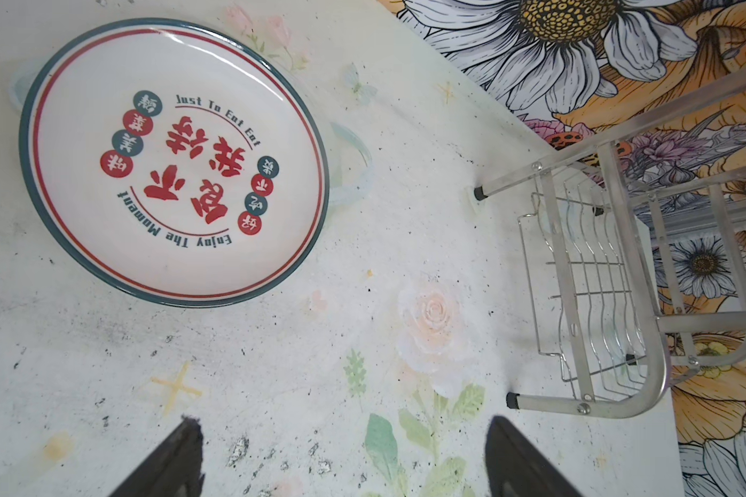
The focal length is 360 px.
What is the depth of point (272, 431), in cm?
26.2
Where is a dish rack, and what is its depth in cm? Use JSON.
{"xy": [613, 344], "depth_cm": 55.4}
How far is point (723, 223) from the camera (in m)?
0.482
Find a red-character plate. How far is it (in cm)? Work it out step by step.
Pixel: (175, 162)
Opposite edges: (116, 286), (230, 39)
Size in pixels = √((230 − 116)² + (286 − 39)²) = 272 px
Actual size ≈ 19.7 cm
Depth = focal length × actual size ÷ size in pixels = 360 × 19.7 ÷ 272 = 26.1 cm
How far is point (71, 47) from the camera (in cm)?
22.6
